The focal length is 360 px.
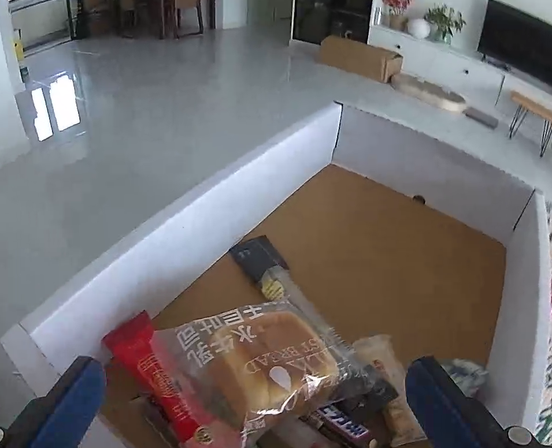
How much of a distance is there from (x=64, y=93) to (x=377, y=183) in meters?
2.666

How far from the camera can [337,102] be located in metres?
0.472

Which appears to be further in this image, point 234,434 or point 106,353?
point 106,353

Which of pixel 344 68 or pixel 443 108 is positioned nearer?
pixel 443 108

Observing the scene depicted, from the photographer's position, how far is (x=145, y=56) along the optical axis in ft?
9.639

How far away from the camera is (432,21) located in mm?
2367

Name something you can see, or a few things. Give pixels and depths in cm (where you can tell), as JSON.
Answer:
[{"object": "dark stick pack", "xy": [262, 264], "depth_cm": 34.0}, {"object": "white box", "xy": [190, 229], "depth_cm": 30.0}, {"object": "chocolate bar", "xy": [344, 428], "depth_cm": 21.3}, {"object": "clear-wrapped bread bun", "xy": [271, 368]}, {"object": "red packet", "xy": [156, 379], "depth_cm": 20.2}]

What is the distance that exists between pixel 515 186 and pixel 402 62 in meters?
2.601

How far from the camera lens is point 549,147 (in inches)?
80.99

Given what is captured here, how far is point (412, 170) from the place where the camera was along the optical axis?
1.492ft

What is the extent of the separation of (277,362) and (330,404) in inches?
2.60

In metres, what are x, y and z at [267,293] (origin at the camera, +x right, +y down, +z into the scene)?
(-0.008, 0.063, 0.320)

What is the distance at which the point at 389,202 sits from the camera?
0.455 metres

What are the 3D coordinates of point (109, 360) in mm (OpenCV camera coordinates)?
(-135, 110, 252)

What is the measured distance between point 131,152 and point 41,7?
12.754 feet

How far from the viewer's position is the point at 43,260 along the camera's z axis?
1063 millimetres

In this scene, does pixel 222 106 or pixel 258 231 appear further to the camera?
pixel 222 106

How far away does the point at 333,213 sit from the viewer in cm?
42.4
